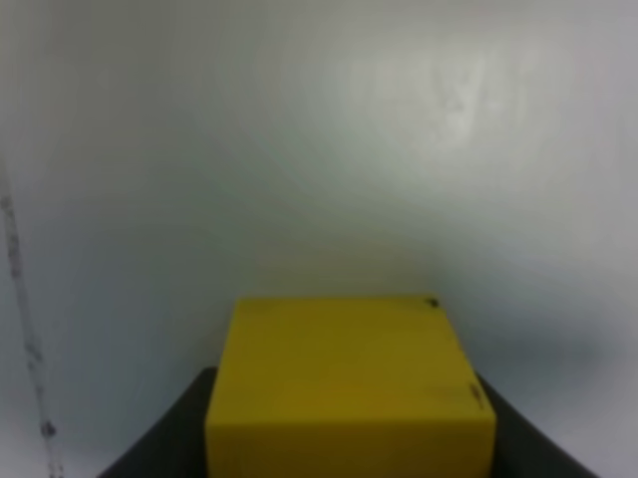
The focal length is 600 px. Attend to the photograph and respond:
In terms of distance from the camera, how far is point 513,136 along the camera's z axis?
10.7cm

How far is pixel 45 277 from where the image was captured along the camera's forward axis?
110 mm

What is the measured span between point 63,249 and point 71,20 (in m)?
0.039

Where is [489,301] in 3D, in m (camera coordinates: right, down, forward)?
(0.034, 0.013, 0.119)

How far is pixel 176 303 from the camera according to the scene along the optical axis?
0.377ft

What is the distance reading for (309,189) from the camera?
0.108 meters

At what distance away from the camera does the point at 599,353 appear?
4.87 inches

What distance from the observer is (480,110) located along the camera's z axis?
0.105m

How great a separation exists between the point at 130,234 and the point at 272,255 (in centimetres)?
2.5

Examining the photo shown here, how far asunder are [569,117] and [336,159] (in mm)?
41

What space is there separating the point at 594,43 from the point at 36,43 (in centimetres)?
9.0

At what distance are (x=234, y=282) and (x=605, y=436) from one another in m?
0.085

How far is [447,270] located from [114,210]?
0.062 meters

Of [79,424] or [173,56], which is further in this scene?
[79,424]

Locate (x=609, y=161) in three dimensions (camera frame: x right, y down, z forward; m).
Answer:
(0.052, -0.013, 0.109)

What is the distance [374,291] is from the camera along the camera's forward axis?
0.117m

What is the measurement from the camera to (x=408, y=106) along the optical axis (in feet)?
0.341

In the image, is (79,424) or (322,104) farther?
(79,424)

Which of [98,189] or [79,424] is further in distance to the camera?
[79,424]

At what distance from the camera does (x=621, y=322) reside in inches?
4.75

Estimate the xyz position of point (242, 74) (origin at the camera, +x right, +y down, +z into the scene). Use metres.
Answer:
(-0.012, -0.026, 0.099)
